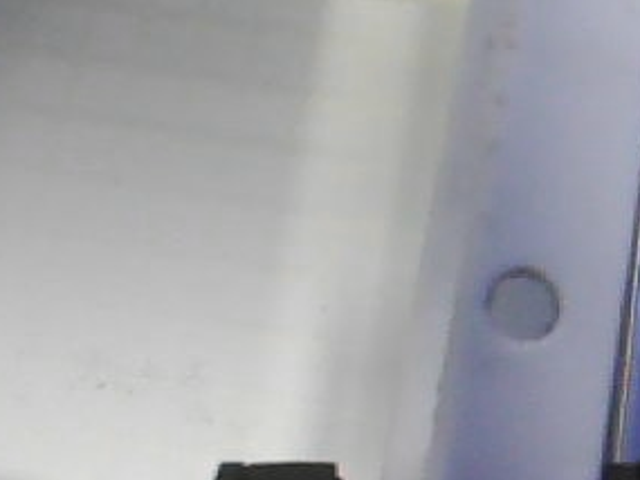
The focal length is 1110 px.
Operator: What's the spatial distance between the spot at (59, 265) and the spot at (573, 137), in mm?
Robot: 246
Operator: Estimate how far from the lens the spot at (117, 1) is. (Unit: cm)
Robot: 33.1
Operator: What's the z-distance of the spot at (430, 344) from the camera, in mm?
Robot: 97
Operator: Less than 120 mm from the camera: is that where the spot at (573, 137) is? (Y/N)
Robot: Y.
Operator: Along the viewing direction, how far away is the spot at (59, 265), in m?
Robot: 0.318
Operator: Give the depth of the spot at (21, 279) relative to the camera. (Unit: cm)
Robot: 31.8
